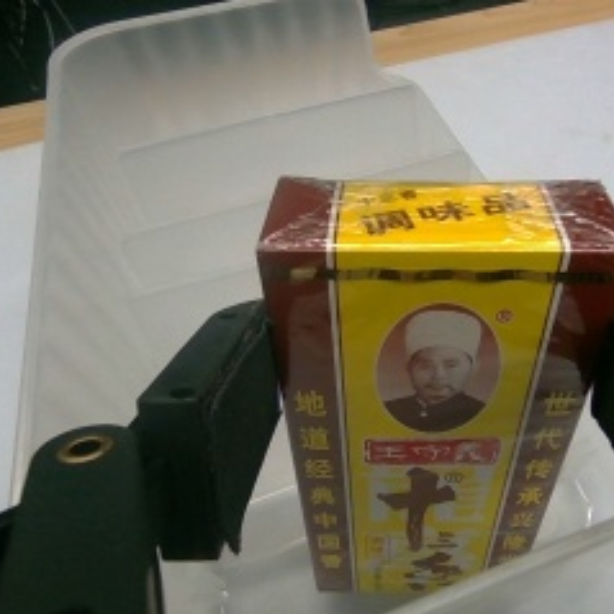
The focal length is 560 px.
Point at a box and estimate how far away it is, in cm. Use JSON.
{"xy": [445, 283], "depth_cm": 8.4}
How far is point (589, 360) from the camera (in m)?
0.09
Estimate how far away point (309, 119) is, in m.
0.23
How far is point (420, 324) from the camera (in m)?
0.09
